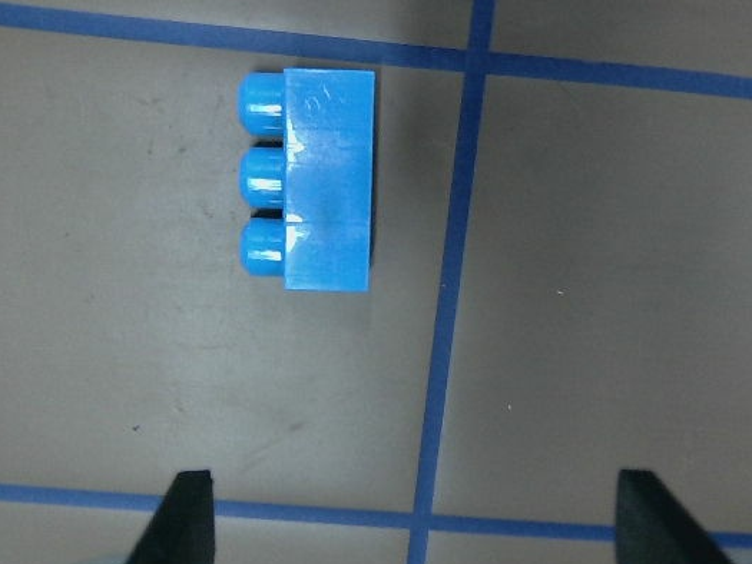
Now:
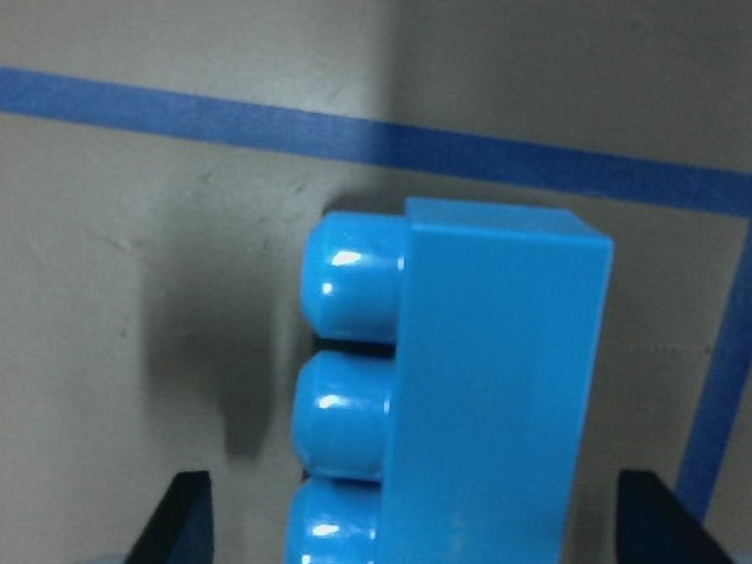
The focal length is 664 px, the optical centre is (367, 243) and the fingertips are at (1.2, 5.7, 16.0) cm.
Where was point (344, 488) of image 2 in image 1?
[265, 216]
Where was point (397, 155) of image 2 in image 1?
[284, 48]
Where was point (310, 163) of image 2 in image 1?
[240, 54]
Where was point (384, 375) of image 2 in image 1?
[280, 154]
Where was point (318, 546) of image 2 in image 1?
[254, 247]
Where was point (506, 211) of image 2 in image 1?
[338, 71]
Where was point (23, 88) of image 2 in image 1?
[93, 22]
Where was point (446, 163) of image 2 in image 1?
[310, 51]
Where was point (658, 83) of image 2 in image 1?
[408, 4]
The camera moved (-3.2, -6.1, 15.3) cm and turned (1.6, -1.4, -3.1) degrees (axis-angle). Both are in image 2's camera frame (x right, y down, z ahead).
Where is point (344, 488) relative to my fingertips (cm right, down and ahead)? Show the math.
Match in image 1: (265, 216)
Lens distortion: small
Corrected for the turn = (265, 216) rotated by (-1.6, 1.4, 3.1) degrees = (283, 230)
Shift in y = 230 − 488 = -258 px
Pixels from centre = 230 − 243 = -13 px
Depth = (focal length × move down − pixels from centre × move ahead) / shift = (664 × (-6.1) − (-13) × 15.3) / (-258) = (-4050.4 − (-198.9)) / (-258) = -3851.5 / (-258) = 14.9 cm
Right of the camera = (x − centre x) × depth / focal length = (344 − 367) × 14.9 / 664 = -0.5 cm
Down from the camera = (y − centre y) × depth / focal length = (488 − 243) × 14.9 / 664 = 5.5 cm
From the fingertips = (right, down, depth) − fingertips = (-0.5, 5.5, 14.9) − (1.2, 5.7, 16.0) = (-1.7, -0.2, -1.1) cm
Would closing now pinch that exact spot? yes
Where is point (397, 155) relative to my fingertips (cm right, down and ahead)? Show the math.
Match in image 1: (284, 48)
Lens distortion: small
Corrected for the turn = (284, 48) rotated by (-1.6, 1.4, 3.1) degrees = (311, 65)
Shift in y = 65 − 155 = -90 px
Pixels from centre = 65 − 243 = -178 px
Depth = (focal length × move down − pixels from centre × move ahead) / shift = (664 × (-6.1) − (-178) × 15.3) / (-90) = (-4050.4 − (-2723.4)) / (-90) = -1327 / (-90) = 14.7 cm
Right of the camera = (x − centre x) × depth / focal length = (397 − 367) × 14.7 / 664 = 0.7 cm
Down from the camera = (y − centre y) × depth / focal length = (155 − 243) × 14.7 / 664 = -1.9 cm
From the fingertips = (right, down, depth) − fingertips = (0.7, -1.9, 14.7) − (1.2, 5.7, 16.0) = (-0.5, -7.6, -1.3) cm
Would closing now pinch that exact spot? no
